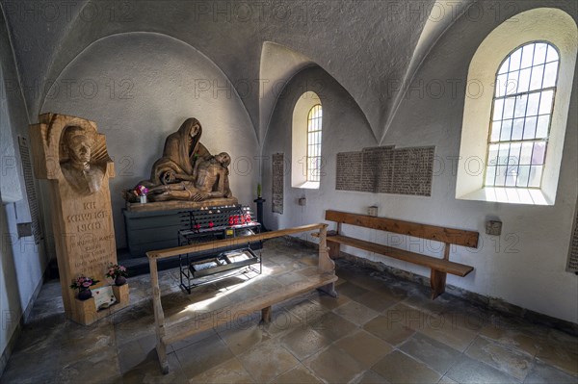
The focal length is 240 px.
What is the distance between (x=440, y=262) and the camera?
10.9ft

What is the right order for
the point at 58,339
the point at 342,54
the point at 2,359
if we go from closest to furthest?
the point at 2,359, the point at 58,339, the point at 342,54

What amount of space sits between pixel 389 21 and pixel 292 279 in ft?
13.0

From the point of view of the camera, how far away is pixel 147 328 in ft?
8.51

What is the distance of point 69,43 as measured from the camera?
382cm

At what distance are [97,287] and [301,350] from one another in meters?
2.58

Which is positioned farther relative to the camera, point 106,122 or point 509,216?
point 106,122

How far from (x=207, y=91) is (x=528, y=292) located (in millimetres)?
6876

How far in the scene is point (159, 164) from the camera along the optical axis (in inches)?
192

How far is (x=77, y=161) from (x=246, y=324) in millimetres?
2768

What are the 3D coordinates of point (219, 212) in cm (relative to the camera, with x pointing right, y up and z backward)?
(-141, -41, -474)

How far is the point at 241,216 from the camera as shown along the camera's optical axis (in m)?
4.46

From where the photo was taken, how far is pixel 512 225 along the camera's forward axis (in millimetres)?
2873

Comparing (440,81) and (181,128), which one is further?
(181,128)

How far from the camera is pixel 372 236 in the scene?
4.35 meters

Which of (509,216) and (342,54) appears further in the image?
(342,54)

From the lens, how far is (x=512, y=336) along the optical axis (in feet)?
8.32

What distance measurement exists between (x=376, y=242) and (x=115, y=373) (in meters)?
3.89

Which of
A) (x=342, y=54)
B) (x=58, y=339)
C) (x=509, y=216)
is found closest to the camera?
(x=58, y=339)

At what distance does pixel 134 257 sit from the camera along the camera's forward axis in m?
4.33

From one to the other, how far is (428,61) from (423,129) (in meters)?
0.98

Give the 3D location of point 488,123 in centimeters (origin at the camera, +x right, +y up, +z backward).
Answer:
(280, 96, -329)

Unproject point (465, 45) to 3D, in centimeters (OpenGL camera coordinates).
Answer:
(236, 195, -314)
